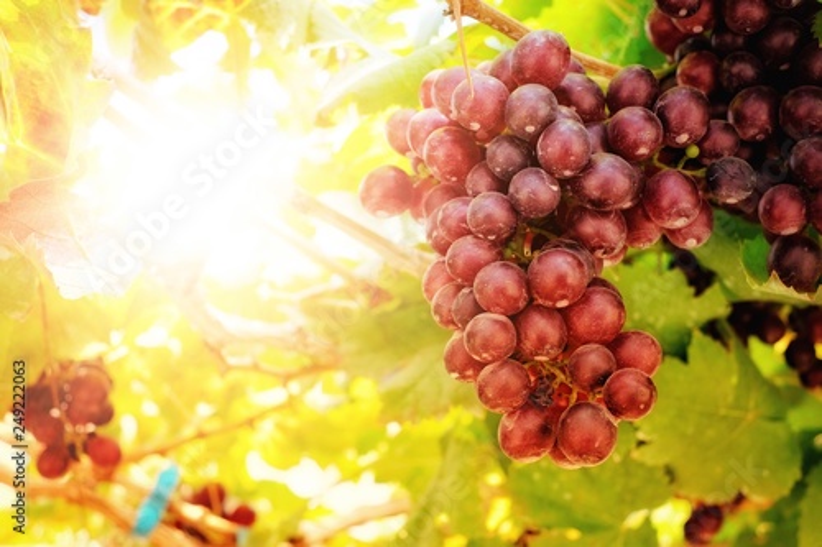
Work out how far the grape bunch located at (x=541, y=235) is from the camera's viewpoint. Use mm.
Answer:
459 mm
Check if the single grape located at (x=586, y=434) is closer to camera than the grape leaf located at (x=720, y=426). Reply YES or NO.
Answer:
YES
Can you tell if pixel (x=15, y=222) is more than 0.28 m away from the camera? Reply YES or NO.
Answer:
YES
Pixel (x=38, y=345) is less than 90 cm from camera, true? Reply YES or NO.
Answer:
YES
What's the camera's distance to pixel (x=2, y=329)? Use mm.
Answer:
578 mm
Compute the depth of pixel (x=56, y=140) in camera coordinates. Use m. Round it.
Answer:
0.50 m
